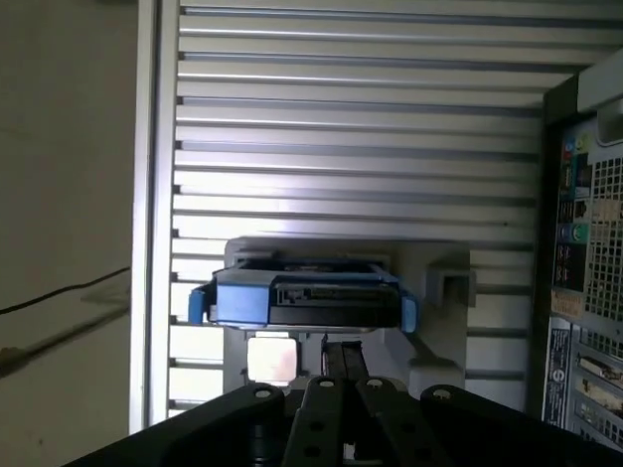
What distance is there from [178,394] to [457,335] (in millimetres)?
256

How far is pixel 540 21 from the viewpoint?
34.3 centimetres

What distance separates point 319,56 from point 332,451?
33.9cm

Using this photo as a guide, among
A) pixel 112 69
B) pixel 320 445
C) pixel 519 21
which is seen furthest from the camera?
pixel 112 69

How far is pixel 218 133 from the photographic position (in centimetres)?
35.2

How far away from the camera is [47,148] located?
111.2 centimetres

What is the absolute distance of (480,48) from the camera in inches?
13.56

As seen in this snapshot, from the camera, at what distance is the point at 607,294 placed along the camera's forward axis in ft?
0.88

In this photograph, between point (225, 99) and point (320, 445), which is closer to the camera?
point (320, 445)

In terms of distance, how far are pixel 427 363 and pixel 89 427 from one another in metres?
1.26

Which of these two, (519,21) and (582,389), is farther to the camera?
(519,21)

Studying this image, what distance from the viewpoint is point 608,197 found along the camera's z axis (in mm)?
269

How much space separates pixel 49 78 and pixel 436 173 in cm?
121.2

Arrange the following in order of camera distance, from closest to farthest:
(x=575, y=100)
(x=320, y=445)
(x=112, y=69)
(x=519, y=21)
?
1. (x=320, y=445)
2. (x=575, y=100)
3. (x=519, y=21)
4. (x=112, y=69)

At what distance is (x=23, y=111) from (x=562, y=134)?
4.347 feet

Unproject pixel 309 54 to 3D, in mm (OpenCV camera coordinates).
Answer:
(-2, -159, 349)

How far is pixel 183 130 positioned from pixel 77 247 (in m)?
0.95

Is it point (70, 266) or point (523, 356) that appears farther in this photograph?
point (70, 266)

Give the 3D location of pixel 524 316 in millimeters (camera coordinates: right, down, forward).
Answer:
(190, 74, 348)

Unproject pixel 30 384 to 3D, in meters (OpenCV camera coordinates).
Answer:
(-0.822, 0.440, 1.127)

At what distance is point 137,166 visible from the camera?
351 millimetres

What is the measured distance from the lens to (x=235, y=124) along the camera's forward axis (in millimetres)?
353

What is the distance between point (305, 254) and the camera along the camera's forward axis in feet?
1.14
